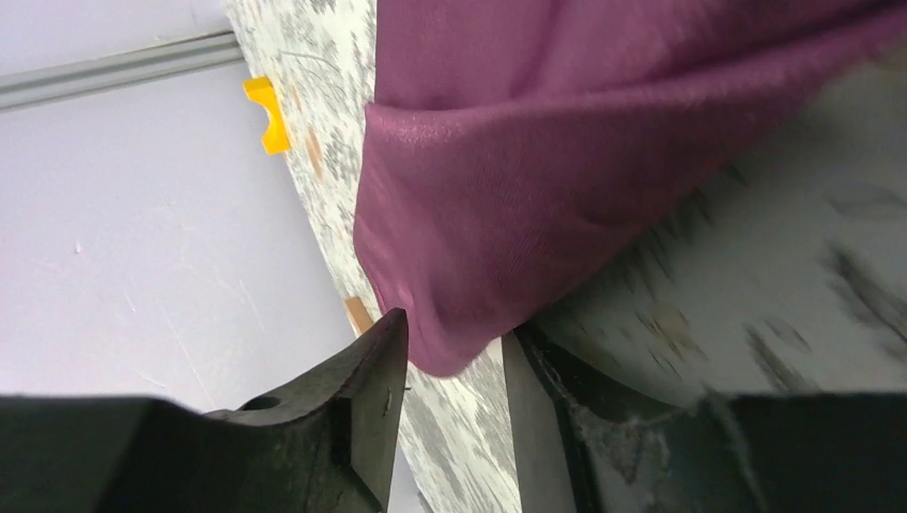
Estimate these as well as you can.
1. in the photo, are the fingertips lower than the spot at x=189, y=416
No.
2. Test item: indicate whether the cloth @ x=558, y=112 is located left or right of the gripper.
The cloth @ x=558, y=112? right.
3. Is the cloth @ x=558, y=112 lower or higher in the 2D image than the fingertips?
The cloth @ x=558, y=112 is higher in the 2D image.
